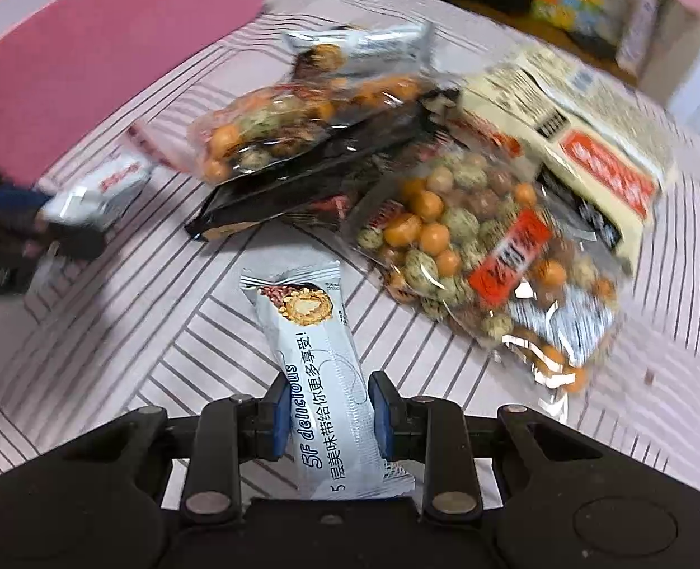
What is the depth value of the spot at <179, 88> (inches)?
10.9

Quick one: the spot at <222, 427> or the spot at <472, 247>, which is farther out from the camera?
spot at <472, 247>

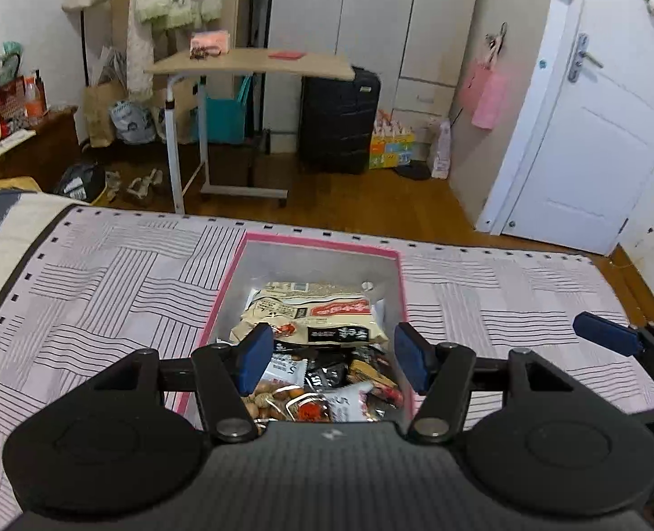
What is the depth value of the spot at <130, 107> (inches)?
49.1

Quick one: the spot at <132, 311> or the spot at <267, 220>, which is farther out from the camera?
spot at <267, 220>

